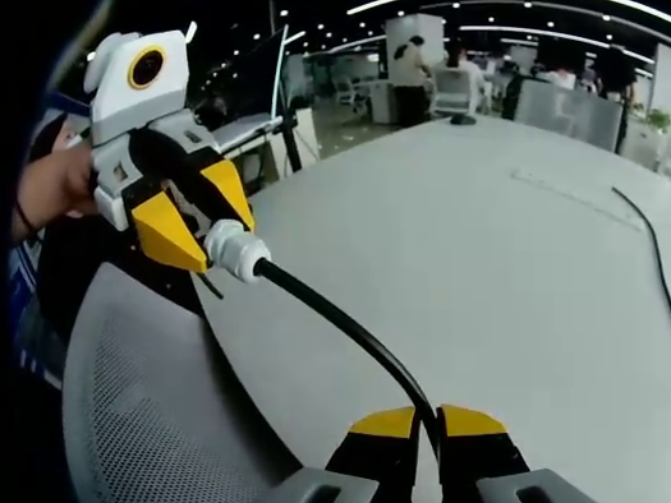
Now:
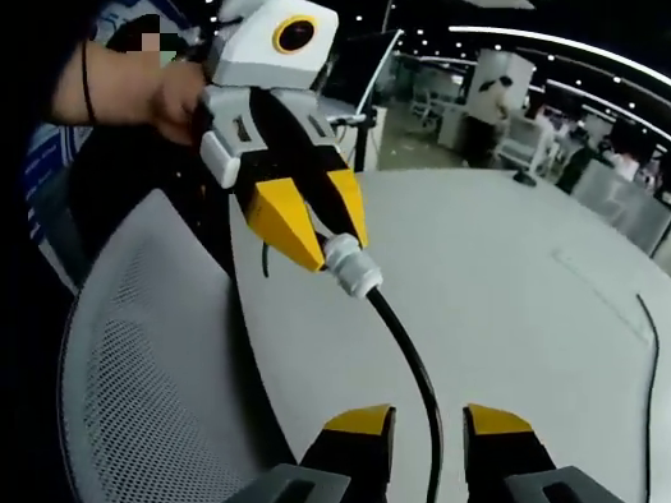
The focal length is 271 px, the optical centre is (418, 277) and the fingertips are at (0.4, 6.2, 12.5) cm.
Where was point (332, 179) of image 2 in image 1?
[206, 175]
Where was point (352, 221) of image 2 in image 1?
[232, 206]
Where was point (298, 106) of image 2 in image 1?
[174, 127]
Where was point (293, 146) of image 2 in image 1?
[169, 163]
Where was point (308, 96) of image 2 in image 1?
[184, 115]
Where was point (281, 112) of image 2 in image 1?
[156, 139]
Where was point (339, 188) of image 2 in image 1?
[213, 180]
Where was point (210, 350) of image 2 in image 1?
[201, 392]
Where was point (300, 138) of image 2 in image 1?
[176, 153]
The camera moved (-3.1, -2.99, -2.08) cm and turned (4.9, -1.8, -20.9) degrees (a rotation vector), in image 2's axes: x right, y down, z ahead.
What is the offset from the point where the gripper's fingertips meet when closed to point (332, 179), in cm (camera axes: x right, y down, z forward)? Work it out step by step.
Match in image 1: (206, 175)
Lens distortion: too large to triangulate
Estimated depth ~ 13.5 cm
Right of the camera ~ -4.6 cm
Down from the camera ~ -5.3 cm
Offset = (right, down, depth) - fingertips = (-4.6, -5.3, 13.5) - (0.4, 6.2, 12.5) = (-5.0, -11.5, 1.0) cm
Is that point where the fingertips would close? no
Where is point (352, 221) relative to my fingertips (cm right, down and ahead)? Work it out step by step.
Match in image 1: (232, 206)
Lens distortion: too large to triangulate
Estimated depth ~ 13.2 cm
Right of the camera ~ -3.4 cm
Down from the camera ~ -2.8 cm
Offset = (right, down, depth) - fingertips = (-3.4, -2.8, 13.2) - (0.4, 6.2, 12.5) = (-3.8, -9.0, 0.7) cm
Is that point where the fingertips would close? no
